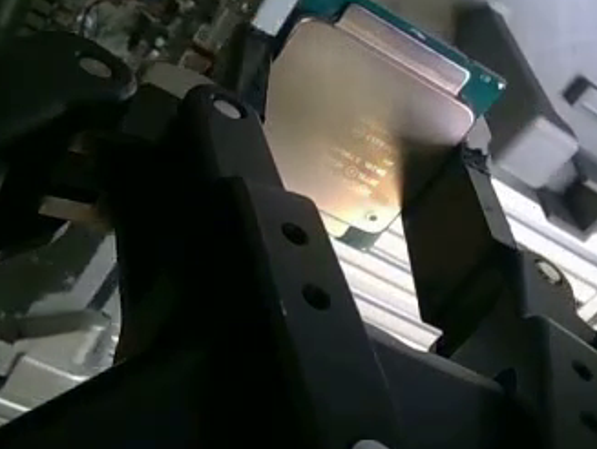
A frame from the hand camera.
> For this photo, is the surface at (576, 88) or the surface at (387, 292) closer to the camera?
the surface at (576, 88)
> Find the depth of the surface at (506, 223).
approximately 5.3 in
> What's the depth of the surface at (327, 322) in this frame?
approximately 3.0 in
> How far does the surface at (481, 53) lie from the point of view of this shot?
approximately 14.6 in
